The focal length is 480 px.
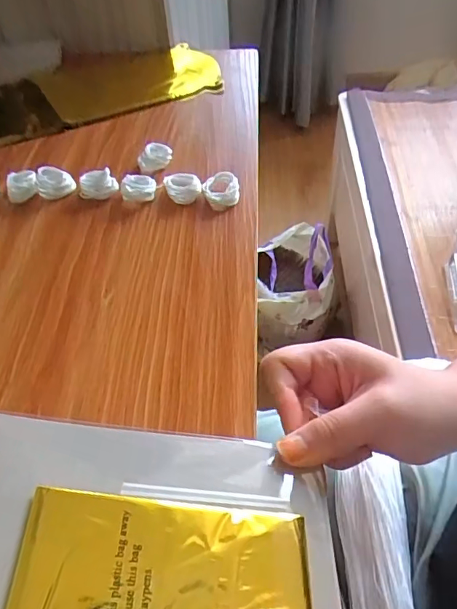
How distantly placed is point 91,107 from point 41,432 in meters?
0.495

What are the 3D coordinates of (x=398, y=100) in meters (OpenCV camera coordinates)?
(0.404, -0.486, 1.136)

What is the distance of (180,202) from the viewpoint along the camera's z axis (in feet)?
1.254

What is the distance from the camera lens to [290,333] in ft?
3.535

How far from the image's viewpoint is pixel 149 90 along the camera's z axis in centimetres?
61.2

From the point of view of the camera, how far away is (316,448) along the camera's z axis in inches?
9.67

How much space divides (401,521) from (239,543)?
0.251m

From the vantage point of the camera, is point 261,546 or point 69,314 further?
point 69,314

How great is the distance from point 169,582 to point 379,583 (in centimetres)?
25.9

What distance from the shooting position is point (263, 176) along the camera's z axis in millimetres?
1487

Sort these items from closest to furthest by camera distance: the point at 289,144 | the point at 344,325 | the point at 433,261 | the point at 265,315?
the point at 433,261, the point at 265,315, the point at 344,325, the point at 289,144

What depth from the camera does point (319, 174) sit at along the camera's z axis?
4.970 feet

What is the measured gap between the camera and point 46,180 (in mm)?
388

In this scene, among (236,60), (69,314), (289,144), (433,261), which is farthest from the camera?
(289,144)

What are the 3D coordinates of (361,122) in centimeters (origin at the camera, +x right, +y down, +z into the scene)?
(28.7, -39.3, 103.0)

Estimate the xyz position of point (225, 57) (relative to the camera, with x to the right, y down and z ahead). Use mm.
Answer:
(-3, -277, 535)

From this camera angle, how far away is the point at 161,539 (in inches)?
8.07

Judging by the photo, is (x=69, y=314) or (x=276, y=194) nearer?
(x=69, y=314)

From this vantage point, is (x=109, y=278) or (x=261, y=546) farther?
(x=109, y=278)

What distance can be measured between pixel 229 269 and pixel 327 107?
77.00 inches

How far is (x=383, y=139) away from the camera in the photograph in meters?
1.008

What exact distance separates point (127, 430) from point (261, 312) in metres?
0.842

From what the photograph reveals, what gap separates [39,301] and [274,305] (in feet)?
2.546
